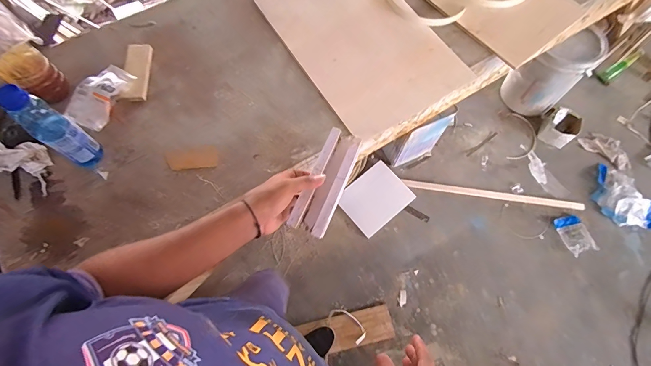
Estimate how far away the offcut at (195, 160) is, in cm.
71.7
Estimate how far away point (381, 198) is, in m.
1.494
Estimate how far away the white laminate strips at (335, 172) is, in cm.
51.4
